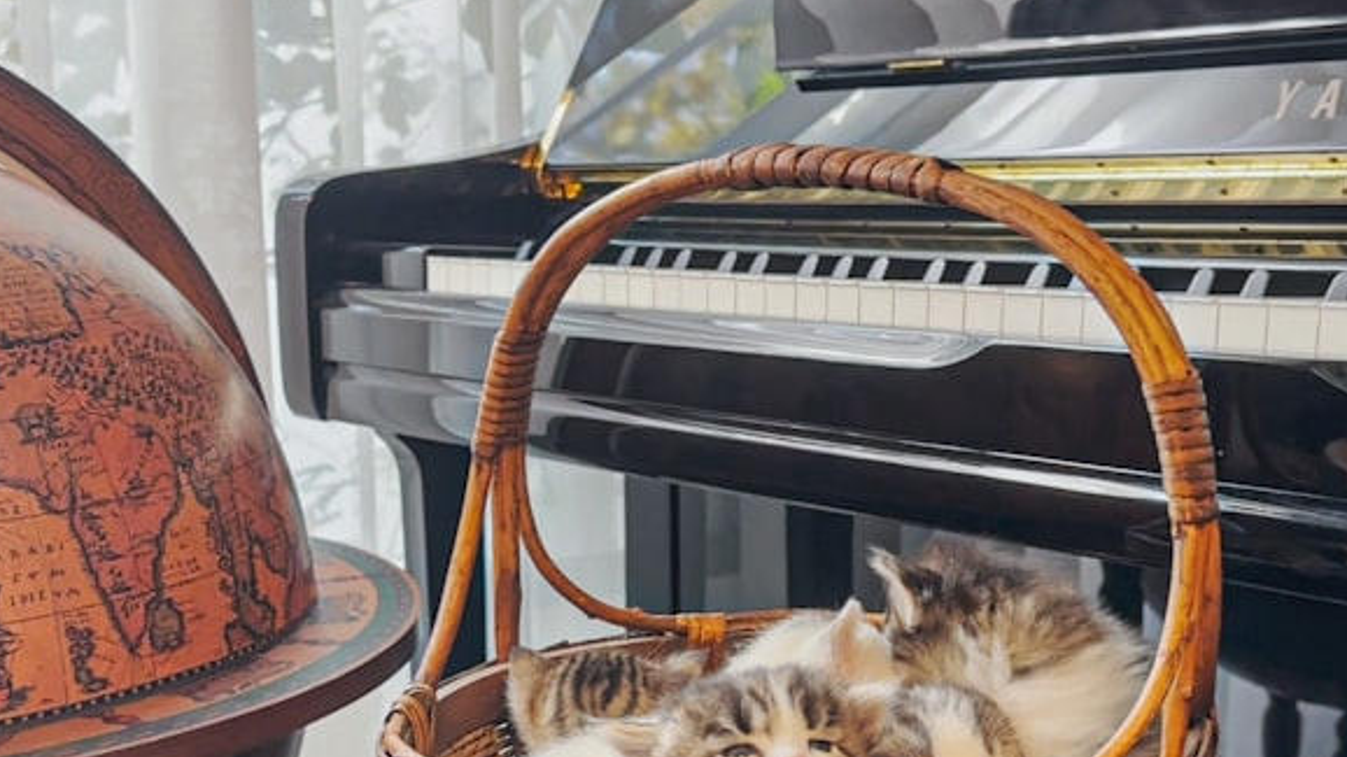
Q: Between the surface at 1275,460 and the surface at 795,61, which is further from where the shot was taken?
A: the surface at 795,61
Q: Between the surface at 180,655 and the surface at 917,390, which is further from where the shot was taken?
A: the surface at 917,390
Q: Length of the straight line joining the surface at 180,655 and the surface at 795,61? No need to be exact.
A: 0.7 m
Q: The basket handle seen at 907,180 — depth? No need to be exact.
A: 1.1 m
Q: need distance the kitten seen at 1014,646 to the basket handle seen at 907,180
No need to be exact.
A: 0.2 m
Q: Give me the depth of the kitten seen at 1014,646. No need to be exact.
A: 1.2 m
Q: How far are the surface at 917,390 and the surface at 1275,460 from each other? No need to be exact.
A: 0.2 m
